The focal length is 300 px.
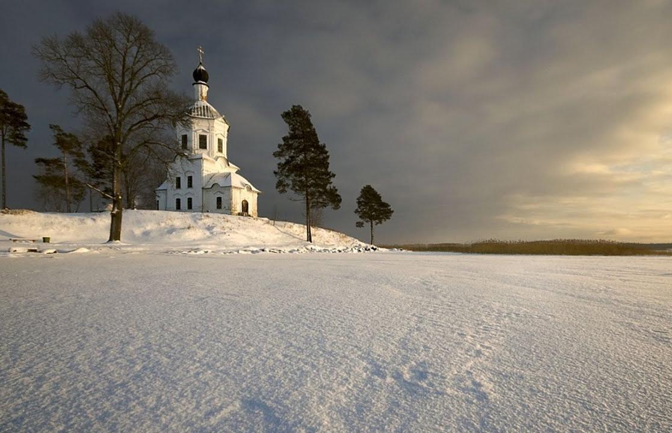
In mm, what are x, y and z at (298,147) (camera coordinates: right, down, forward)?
(-3173, -5767, 25078)

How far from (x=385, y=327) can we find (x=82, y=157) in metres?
35.3

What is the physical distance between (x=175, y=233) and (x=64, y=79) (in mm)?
9735

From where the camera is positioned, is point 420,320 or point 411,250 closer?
point 420,320

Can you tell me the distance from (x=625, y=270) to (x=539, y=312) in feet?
17.3

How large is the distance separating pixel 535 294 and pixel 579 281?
5.29ft

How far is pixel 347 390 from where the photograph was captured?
3.96 ft

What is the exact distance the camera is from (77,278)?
3896 millimetres

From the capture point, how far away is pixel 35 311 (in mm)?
2340

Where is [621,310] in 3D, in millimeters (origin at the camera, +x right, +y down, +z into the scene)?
(2362, 778, 2477)

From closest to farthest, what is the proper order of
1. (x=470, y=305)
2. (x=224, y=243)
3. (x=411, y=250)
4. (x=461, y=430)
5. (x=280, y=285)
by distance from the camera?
(x=461, y=430) → (x=470, y=305) → (x=280, y=285) → (x=224, y=243) → (x=411, y=250)

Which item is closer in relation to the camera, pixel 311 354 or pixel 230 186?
pixel 311 354

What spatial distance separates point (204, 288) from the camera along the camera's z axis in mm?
3330

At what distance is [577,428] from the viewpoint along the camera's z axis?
0.99 m

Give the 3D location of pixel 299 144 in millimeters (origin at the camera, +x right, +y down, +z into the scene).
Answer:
(-3022, -6069, 25078)

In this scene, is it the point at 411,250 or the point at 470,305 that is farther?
the point at 411,250

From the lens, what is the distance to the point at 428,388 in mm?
1216

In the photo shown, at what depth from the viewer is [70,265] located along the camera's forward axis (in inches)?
211

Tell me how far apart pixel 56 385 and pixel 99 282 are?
293 centimetres

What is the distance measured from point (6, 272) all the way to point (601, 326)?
23.1 ft

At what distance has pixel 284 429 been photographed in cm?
98

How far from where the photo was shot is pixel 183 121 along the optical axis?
1504cm

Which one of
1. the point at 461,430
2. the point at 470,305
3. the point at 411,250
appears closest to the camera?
the point at 461,430
